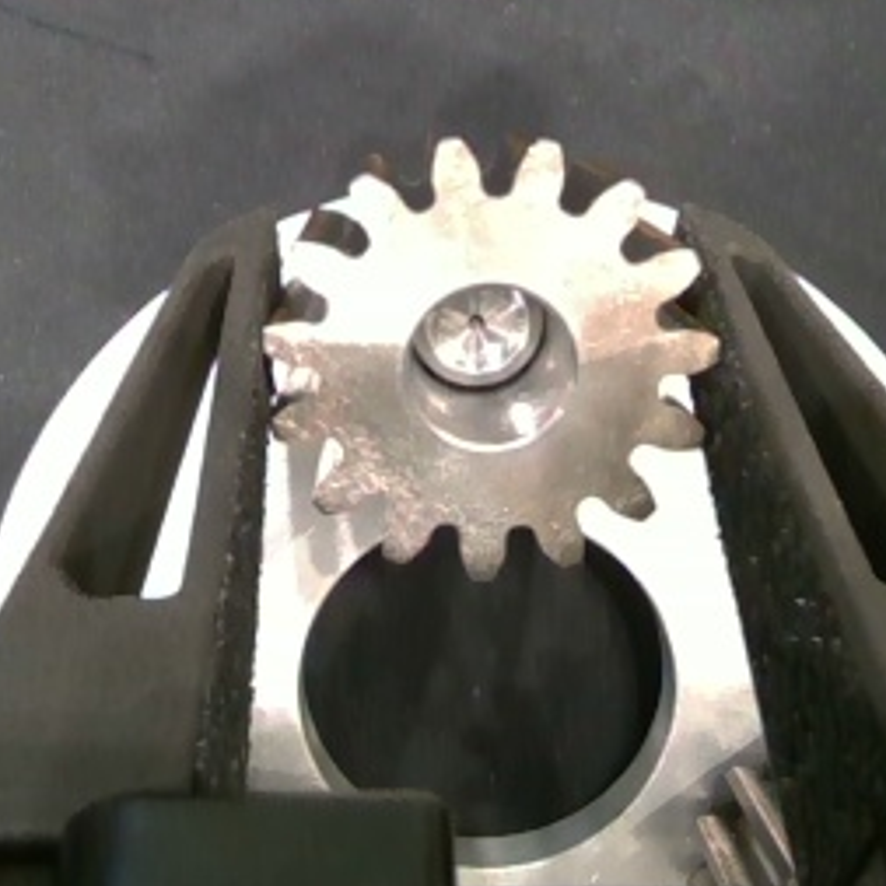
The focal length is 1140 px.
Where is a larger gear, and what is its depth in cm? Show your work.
Location: (478, 453)
Opposite edges: (492, 197), (492, 576)
Size in the image = 576 - 197 = 379 px
True size ~ 3.5 cm
Distance = focal length * true size / size in the image = 1140 * 3.5 / 379 = 10.5 cm
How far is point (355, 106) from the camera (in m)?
0.154
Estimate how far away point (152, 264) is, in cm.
15.7
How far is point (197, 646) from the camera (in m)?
0.073
